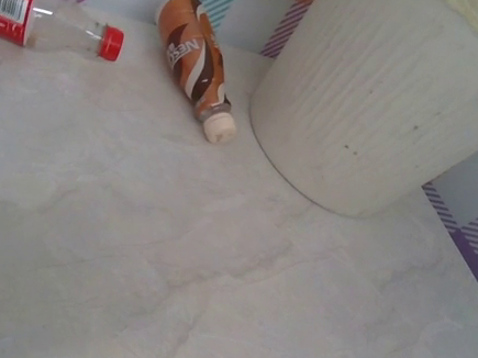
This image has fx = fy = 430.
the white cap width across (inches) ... 1.2
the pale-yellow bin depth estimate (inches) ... 14.6
